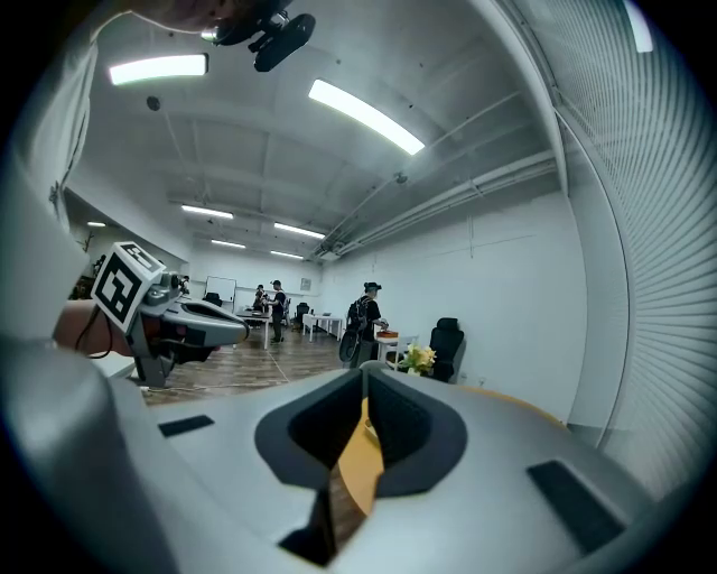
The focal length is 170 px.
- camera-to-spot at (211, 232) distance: 537 cm
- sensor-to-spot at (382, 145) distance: 229 cm
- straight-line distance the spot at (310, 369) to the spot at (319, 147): 398 cm
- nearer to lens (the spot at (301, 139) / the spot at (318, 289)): the spot at (301, 139)
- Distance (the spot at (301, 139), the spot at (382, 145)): 136 cm
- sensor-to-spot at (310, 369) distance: 287 cm
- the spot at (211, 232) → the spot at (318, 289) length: 520 cm
